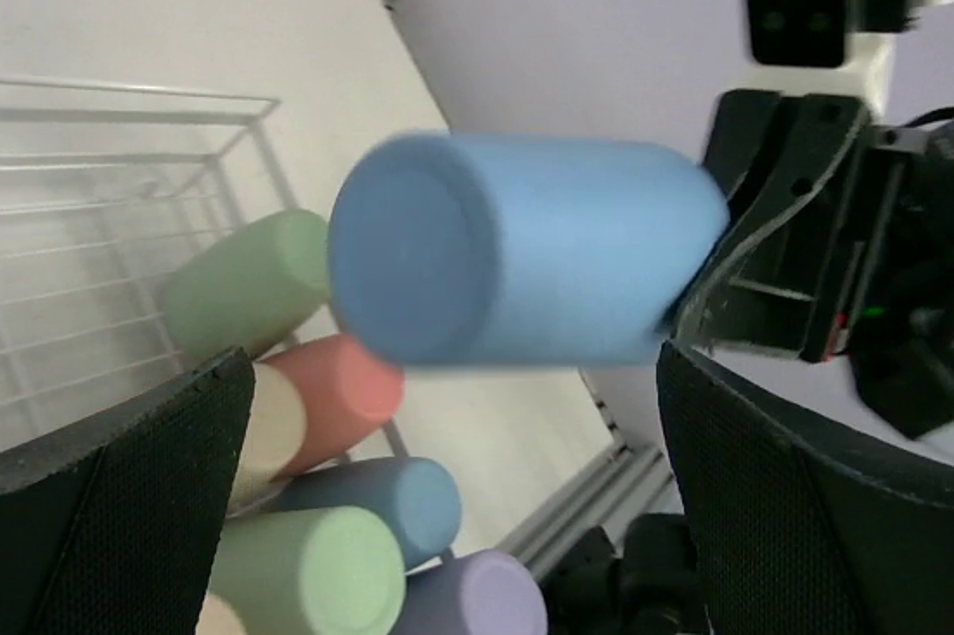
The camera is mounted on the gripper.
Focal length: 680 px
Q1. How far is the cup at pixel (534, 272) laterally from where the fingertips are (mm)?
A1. Right: 21 millimetres.

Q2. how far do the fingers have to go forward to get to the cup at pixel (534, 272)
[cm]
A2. About 2.6 centimetres.

